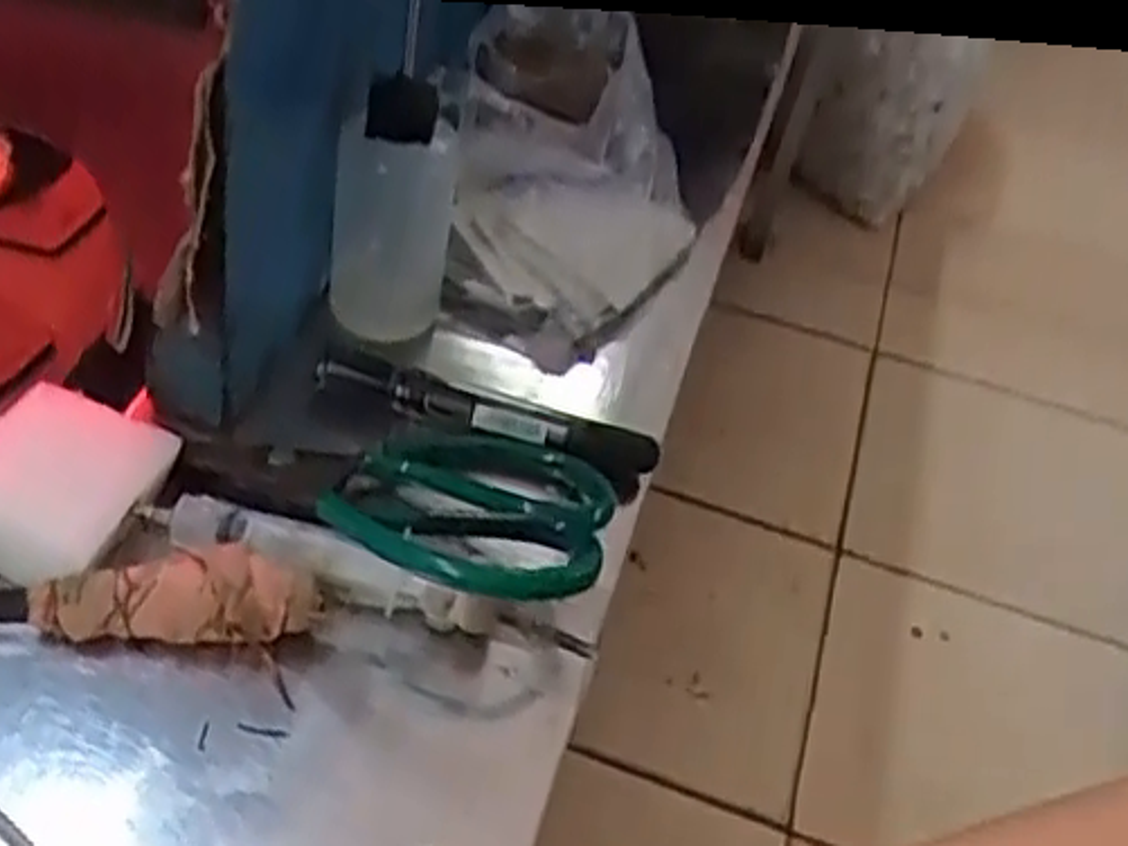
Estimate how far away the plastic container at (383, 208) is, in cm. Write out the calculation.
Endpoints: (404, 74), (383, 343)
Actual span ~ 12.5 cm
Apparent span = sqrt((404 - 383)**2 + (343 - 74)**2) = 270 px
Focal length ~ 1290 px
Depth = focal length * actual span / apparent span = 1290 * 12.5 / 270 = 59.7 cm
